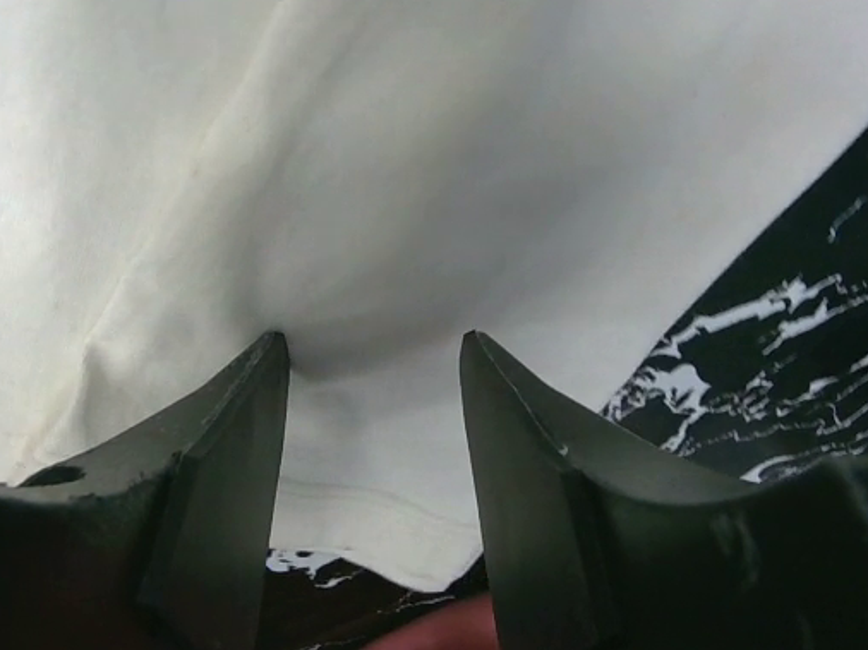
**Question:** does the cloth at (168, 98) fall within 9 centimetres of gripper tips
Write 1 for yes and 0 for no.
**Answer:** 1

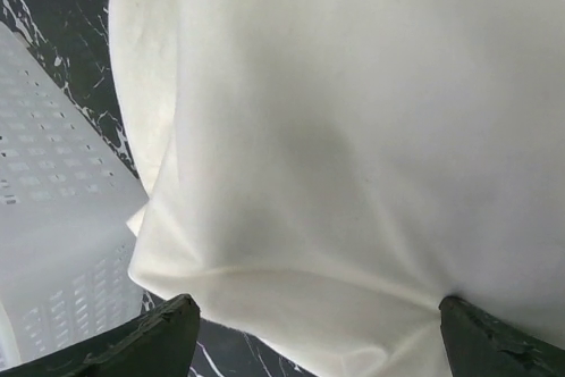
**Question:** does the cloth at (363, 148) fall within 2.7 centimetres of gripper tips
Write 1 for yes and 0 for no.
**Answer:** 0

